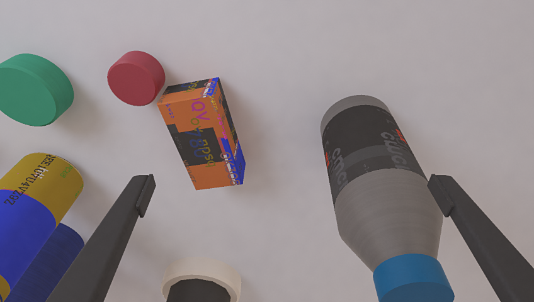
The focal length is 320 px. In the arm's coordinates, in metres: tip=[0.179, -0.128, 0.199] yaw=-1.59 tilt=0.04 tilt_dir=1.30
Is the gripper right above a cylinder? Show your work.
Cylinder: at (136, 78)
Spot straight below the gripper: (287, 64)
Gap right in the image ≈ -0.097 m
Gap up in the image ≈ -0.004 m
Image right, in the arm's axes = (cos(yaw), sin(yaw)) = (cos(-1.59), sin(-1.59)) = (-0.019, -1.000)
Image up, in the arm's axes = (-sin(yaw), cos(yaw)) = (1.000, -0.019)
Move = gap right * image right + gap up * image up = -0.097 * (-0.019, -1.000) + (-0.004) * (1.000, -0.019) = (-0.002, 0.097) m
New position = tip + move = (0.179, -0.128) + (-0.002, 0.097) = (0.177, -0.031) m
Distance to move = sqrt((-0.002)^2 + 0.097^2) = 0.097 m
Lined up (within 0.02 m)? 0.097 >= 0.02, so no
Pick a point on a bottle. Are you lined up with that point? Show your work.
Bottle: at (383, 201)
Spot straight below the gripper: (287, 64)
Gap right in the image ≈ 0.045 m
Gap up in the image ≈ -0.027 m
Image right, in the arm's axes = (cos(yaw), sin(yaw)) = (cos(-1.59), sin(-1.59)) = (-0.019, -1.000)
Image up, in the arm's axes = (-sin(yaw), cos(yaw)) = (1.000, -0.019)
Move = gap right * image right + gap up * image up = 0.045 * (-0.019, -1.000) + (-0.027) * (1.000, -0.019) = (-0.028, -0.044) m
New position = tip + move = (0.179, -0.128) + (-0.028, -0.044) = (0.151, -0.172) m
Distance to move = sqrt((-0.028)^2 + (-0.044)^2) = 0.052 m
Lined up (within 0.02 m)? 0.052 >= 0.02, so no
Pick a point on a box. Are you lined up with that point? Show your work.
Box: at (203, 133)
Spot straight below the gripper: (287, 64)
Gap right in the image ≈ -0.056 m
Gap up in the image ≈ -0.039 m
Image right, in the arm's axes = (cos(yaw), sin(yaw)) = (cos(-1.59), sin(-1.59)) = (-0.019, -1.000)
Image up, in the arm's axes = (-sin(yaw), cos(yaw)) = (1.000, -0.019)
Move = gap right * image right + gap up * image up = -0.056 * (-0.019, -1.000) + (-0.039) * (1.000, -0.019) = (-0.038, 0.057) m
New position = tip + move = (0.179, -0.128) + (-0.038, 0.057) = (0.141, -0.071) m
Distance to move = sqrt((-0.038)^2 + 0.057^2) = 0.069 m
Lined up (within 0.02 m)? 0.069 >= 0.02, so no
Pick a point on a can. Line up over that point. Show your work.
Can: at (32, 211)
Spot straight below the gripper: (287, 64)
Gap right in the image ≈ -0.179 m
Gap up in the image ≈ -0.090 m
Image right, in the arm's axes = (cos(yaw), sin(yaw)) = (cos(-1.59), sin(-1.59)) = (-0.019, -1.000)
Image up, in the arm's axes = (-sin(yaw), cos(yaw)) = (1.000, -0.019)
Move = gap right * image right + gap up * image up = -0.179 * (-0.019, -1.000) + (-0.090) * (1.000, -0.019) = (-0.087, 0.181) m
New position = tip + move = (0.179, -0.128) + (-0.087, 0.181) = (0.092, 0.053) m
Distance to move = sqrt((-0.087)^2 + 0.181^2) = 0.201 m
Lined up before the move (within 0.02 m)? 0.201 >= 0.02, so no
